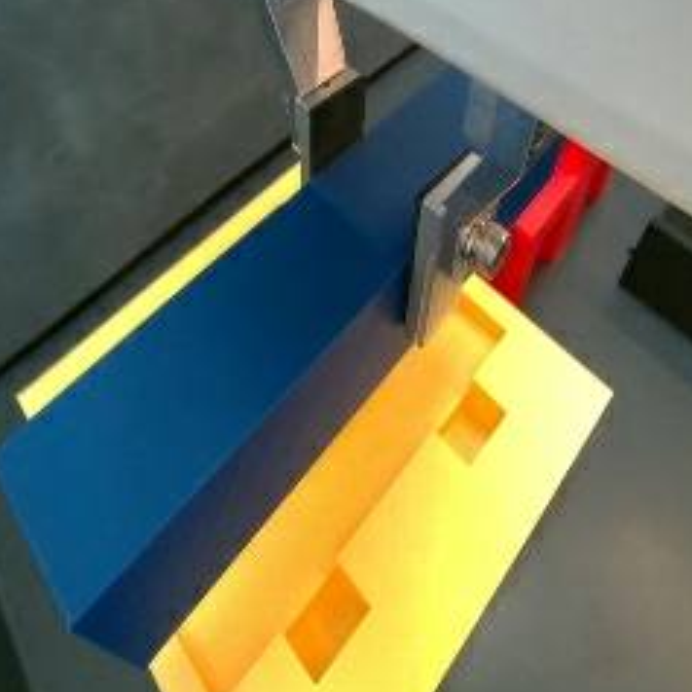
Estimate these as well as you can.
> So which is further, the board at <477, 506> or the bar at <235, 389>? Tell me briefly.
The board is deeper.
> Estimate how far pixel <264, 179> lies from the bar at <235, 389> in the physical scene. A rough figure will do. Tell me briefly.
My estimate is 32 centimeters.
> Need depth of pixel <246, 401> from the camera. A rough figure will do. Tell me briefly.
About 11 centimeters from the camera.
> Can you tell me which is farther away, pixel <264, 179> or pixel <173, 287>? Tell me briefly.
The farther one is pixel <264, 179>.
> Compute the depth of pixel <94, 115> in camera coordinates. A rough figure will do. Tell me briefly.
That's 34 centimeters.
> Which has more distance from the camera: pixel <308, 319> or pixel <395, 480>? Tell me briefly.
pixel <395, 480>
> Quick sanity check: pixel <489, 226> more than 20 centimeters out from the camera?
no
